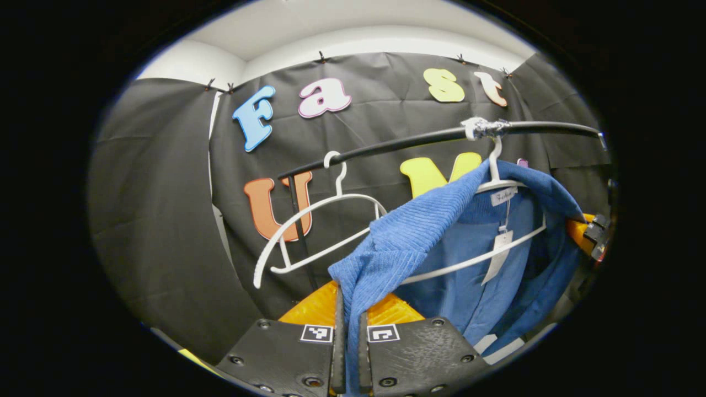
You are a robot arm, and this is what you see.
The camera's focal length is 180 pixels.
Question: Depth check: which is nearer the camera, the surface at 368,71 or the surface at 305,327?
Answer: the surface at 305,327

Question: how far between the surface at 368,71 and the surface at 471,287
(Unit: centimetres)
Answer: about 82.4 cm

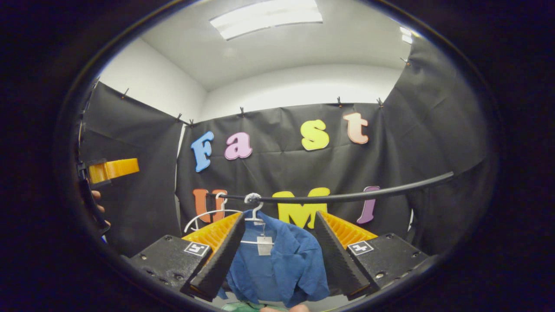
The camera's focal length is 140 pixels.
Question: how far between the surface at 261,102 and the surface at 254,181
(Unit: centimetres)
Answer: about 118.7 cm

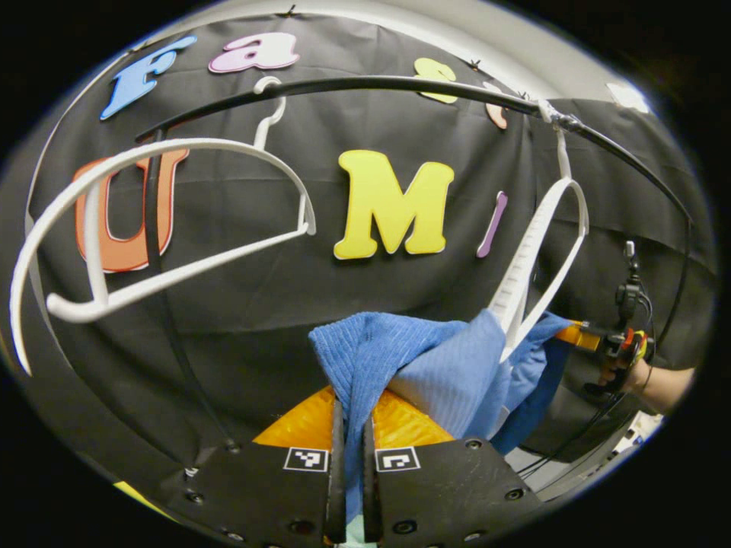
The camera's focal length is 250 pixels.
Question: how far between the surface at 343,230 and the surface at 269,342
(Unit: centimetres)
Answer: about 32.8 cm

